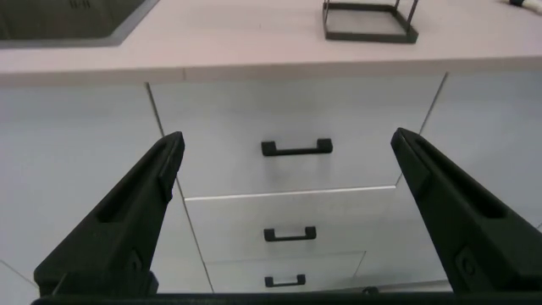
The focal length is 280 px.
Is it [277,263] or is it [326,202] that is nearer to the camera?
[326,202]

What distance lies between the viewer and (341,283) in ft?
2.418

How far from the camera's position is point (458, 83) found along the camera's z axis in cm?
34.2

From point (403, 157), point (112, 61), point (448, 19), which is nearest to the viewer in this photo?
point (403, 157)

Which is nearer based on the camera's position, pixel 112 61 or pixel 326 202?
pixel 112 61

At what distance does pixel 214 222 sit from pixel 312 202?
6.87 inches

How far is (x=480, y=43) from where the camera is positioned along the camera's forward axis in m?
0.339

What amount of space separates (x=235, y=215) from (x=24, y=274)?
45.8cm

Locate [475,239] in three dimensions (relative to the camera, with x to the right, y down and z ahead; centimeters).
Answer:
(5.8, 2.3, 7.7)

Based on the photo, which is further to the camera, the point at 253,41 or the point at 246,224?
the point at 246,224

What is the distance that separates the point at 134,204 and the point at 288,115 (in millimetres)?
283

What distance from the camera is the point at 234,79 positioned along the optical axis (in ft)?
1.010

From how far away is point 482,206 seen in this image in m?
0.085

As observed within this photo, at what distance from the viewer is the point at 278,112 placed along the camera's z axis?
0.347 metres

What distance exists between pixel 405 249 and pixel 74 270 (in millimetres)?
698

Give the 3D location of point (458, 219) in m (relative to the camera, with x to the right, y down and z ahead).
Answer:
(0.058, 0.019, 0.085)

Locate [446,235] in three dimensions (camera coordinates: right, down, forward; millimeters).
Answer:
(59, 26, 91)

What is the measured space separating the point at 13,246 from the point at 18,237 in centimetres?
3.5

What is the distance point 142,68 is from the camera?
0.919ft

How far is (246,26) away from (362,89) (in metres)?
0.184

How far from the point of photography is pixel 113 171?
1.256ft

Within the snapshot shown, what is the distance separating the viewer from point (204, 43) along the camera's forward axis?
1.086 ft

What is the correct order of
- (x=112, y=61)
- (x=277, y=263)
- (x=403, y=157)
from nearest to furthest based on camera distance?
(x=403, y=157), (x=112, y=61), (x=277, y=263)
